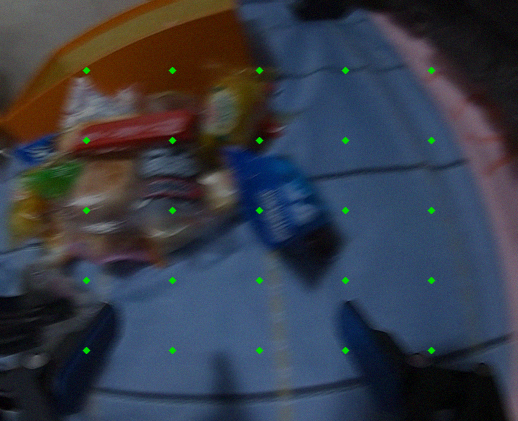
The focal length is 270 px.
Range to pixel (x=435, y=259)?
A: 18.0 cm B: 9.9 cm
A
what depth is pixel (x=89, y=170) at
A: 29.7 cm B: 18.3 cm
B
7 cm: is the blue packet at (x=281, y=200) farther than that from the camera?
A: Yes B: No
A
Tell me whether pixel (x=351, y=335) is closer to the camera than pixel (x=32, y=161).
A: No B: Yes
B
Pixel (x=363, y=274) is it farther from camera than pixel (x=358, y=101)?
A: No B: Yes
A
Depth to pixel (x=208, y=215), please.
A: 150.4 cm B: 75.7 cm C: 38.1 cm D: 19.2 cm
D
